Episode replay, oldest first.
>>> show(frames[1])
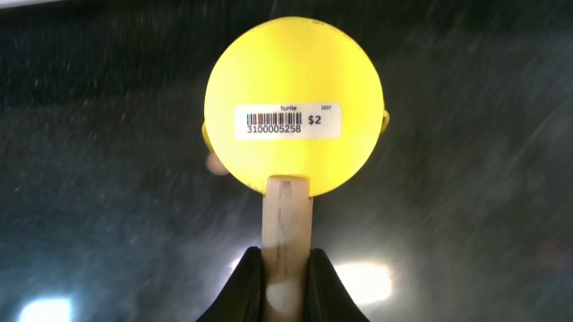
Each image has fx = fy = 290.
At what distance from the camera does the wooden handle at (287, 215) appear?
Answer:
The wooden handle at (287, 215) sits about 3.4 inches away.
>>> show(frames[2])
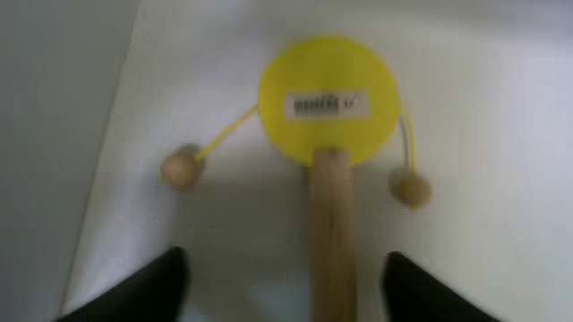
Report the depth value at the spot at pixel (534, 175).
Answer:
Looks like 4.9 inches.
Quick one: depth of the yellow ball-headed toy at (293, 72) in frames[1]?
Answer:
About 3.3 inches.
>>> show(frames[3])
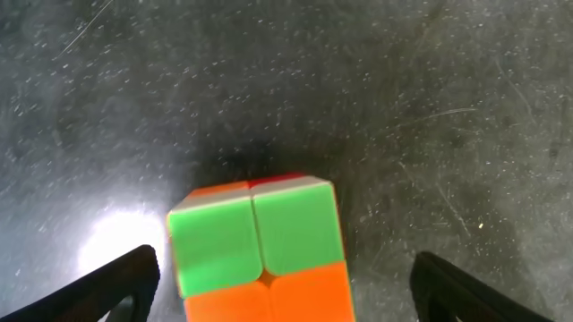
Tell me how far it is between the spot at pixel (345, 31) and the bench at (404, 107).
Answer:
About 1.9 inches.
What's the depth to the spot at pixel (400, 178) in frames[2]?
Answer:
The spot at pixel (400, 178) in frames[2] sits about 4.7 inches away.
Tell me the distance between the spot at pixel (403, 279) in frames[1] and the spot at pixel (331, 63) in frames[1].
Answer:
~7.4 inches
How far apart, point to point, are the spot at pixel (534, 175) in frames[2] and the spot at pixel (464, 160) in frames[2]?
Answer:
approx 1.2 inches
